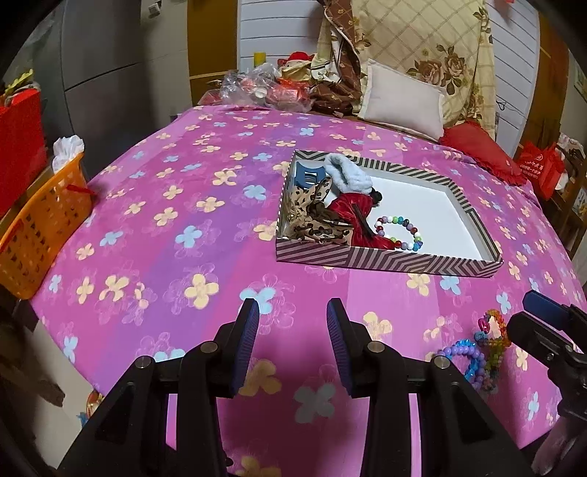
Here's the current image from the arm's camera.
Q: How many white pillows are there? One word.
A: One
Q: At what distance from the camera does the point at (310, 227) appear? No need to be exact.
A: The camera is 9 inches from the point at (310, 227).
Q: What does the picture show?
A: A black gripper is held over a flowered bedspread with a box of hair accessories and a bracelet on it, more beaded jewellery to the right, and pillows and bags at the back.
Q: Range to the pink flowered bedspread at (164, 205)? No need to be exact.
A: It's about 13 inches away.
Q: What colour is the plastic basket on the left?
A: The basket is orange.
